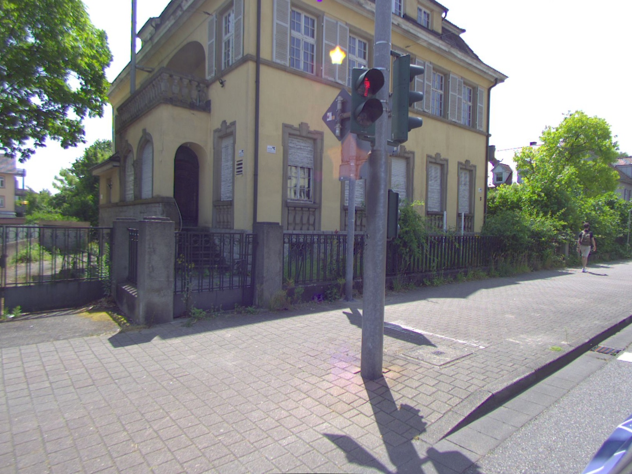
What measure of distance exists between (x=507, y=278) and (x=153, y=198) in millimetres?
11218

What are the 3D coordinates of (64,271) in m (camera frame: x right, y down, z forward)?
(-9.33, 1.25, 14.58)

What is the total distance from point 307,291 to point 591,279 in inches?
403

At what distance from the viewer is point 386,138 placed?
12.7 feet

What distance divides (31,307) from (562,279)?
13511 mm

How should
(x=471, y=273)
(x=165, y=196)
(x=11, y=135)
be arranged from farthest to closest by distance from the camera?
(x=11, y=135) → (x=165, y=196) → (x=471, y=273)

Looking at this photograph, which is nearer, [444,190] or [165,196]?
[165,196]

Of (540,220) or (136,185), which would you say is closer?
(136,185)

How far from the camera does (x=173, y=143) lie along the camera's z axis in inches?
488

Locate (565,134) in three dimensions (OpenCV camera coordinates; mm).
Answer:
(20789, -8241, 32567)

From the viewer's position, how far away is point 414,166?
15.7 metres

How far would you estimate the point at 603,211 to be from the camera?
22.8m

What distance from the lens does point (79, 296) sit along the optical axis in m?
6.88

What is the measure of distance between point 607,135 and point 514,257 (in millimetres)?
26612

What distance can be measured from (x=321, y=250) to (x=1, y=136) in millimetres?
18443

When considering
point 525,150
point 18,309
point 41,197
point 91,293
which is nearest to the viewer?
point 18,309

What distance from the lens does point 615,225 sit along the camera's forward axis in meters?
22.0

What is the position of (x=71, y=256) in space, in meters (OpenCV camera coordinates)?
(-8.35, 0.64, 13.41)

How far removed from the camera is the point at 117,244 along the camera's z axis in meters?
7.12

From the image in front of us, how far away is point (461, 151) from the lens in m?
17.8

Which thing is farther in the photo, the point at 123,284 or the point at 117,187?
the point at 117,187

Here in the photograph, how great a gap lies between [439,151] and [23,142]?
16706 millimetres

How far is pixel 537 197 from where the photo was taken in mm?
19060
